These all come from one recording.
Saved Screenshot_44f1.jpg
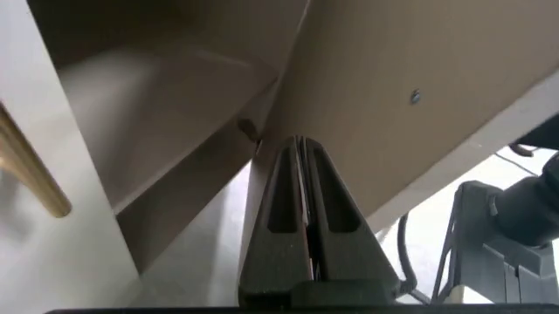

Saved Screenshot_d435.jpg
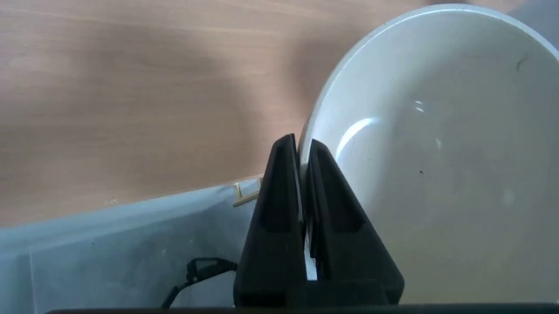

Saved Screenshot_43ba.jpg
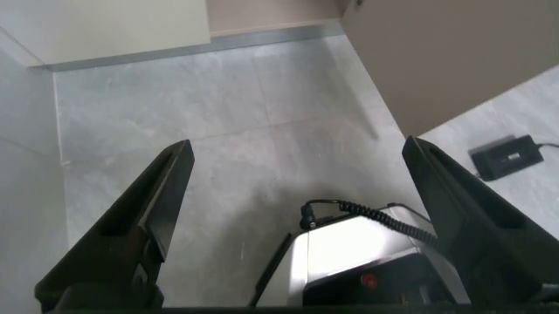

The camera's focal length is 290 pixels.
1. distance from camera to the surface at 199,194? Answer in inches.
It's about 28.9 inches away.
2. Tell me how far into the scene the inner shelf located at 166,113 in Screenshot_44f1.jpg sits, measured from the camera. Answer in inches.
I'd estimate 16.0 inches.
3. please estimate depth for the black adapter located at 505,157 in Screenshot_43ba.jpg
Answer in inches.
The depth is 33.9 inches.
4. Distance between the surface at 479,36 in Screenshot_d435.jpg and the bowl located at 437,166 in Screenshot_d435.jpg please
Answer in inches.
Straight line: 2.7 inches.
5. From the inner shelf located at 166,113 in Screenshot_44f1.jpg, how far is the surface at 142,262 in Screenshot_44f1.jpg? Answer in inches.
About 11.9 inches, straight-line.
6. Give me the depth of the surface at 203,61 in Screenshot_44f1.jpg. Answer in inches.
Around 19.4 inches.
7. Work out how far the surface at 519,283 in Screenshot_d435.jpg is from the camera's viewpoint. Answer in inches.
I'd say 5.0 inches.
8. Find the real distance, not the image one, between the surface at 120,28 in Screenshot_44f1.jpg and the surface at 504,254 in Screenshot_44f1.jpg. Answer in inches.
26.5 inches or so.
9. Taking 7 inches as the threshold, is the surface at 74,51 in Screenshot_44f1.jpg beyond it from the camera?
yes
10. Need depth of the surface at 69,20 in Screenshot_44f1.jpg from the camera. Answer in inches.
Roughly 18.1 inches.
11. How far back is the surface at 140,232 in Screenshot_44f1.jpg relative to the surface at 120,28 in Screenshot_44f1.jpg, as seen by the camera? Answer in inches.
By about 3.1 inches.
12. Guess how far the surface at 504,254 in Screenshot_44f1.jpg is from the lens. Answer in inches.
Around 14.7 inches.
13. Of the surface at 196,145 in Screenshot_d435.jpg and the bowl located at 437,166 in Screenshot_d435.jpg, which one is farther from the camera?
The surface at 196,145 in Screenshot_d435.jpg is further away.
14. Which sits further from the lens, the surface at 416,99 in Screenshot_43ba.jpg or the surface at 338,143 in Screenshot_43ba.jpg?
The surface at 338,143 in Screenshot_43ba.jpg lies farther out.
